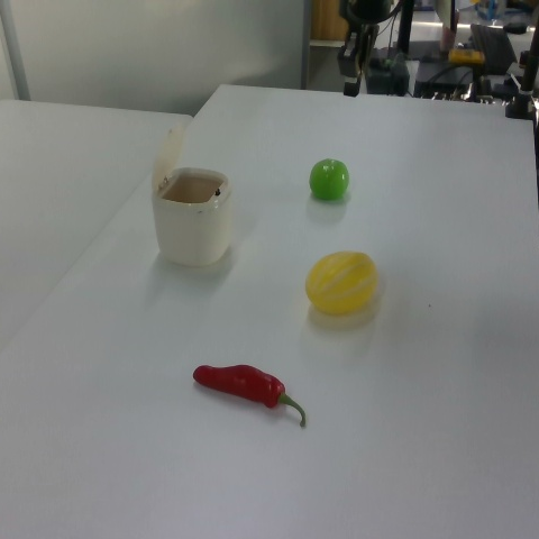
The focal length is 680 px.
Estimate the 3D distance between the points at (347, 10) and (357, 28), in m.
0.029
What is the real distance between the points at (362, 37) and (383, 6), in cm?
5.1
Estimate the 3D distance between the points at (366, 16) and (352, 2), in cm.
2.8
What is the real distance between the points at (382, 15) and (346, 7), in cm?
5.2
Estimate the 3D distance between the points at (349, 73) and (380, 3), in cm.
11.1
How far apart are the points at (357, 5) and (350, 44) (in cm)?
5.5
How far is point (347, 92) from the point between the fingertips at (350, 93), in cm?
1.4
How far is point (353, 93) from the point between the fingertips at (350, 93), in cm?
1.6
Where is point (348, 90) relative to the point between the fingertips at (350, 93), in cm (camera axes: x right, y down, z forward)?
-0.7, -0.1, -1.5
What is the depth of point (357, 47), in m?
1.009
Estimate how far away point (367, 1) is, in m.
0.960
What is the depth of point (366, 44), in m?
1.015
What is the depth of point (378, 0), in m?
0.960
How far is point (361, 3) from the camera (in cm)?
96.5
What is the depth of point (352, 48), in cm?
99.6
